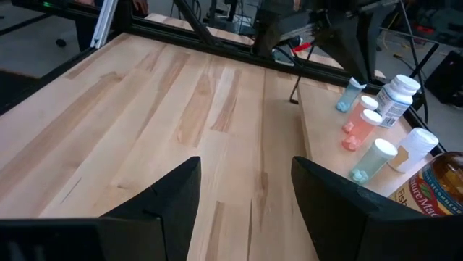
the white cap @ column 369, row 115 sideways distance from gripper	right 18 cm
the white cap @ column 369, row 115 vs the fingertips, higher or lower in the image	higher
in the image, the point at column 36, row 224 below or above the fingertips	below
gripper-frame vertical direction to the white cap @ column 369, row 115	down
